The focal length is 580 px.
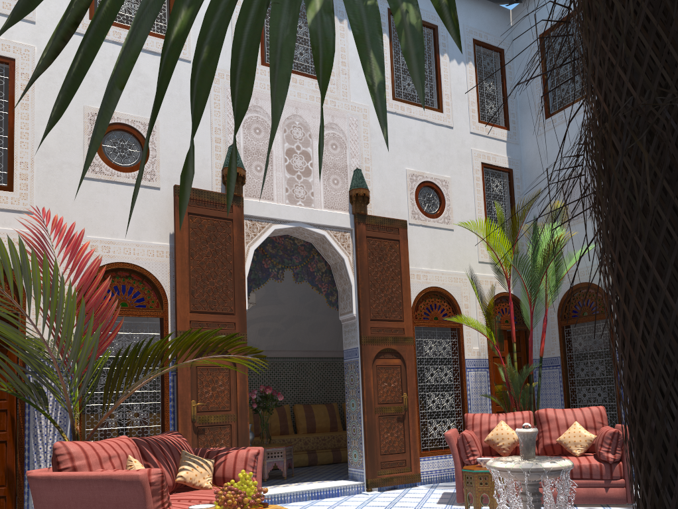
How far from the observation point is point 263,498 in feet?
8.63

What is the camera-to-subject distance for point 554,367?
6054mm

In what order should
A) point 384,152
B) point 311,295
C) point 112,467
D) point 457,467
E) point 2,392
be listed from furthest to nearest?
1. point 311,295
2. point 384,152
3. point 457,467
4. point 2,392
5. point 112,467

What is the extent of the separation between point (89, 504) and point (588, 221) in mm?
5226

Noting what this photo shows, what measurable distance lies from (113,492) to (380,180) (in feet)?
13.2

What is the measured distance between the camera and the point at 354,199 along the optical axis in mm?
5460

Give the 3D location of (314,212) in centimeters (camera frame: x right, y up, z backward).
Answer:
(-22, 37, -528)

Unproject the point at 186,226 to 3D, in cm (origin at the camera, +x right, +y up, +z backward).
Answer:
(-118, 21, -457)

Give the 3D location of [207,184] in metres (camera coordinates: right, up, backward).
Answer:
(-1.07, 0.56, -4.87)

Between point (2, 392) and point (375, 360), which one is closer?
point (2, 392)

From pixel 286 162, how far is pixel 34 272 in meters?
2.85

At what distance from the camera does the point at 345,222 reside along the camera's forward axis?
5426mm

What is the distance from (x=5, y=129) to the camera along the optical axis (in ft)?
21.0

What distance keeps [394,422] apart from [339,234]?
178cm

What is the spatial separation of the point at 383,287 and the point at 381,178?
109 cm

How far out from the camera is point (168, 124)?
4.83 meters

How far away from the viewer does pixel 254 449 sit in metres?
3.49

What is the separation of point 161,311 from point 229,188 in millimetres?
3146

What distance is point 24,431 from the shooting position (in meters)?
3.76

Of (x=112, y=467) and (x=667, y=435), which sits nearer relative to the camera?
(x=667, y=435)

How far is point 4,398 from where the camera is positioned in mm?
3824

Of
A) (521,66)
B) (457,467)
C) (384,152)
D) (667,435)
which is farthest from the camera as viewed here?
(521,66)

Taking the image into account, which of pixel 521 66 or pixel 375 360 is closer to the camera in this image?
pixel 375 360
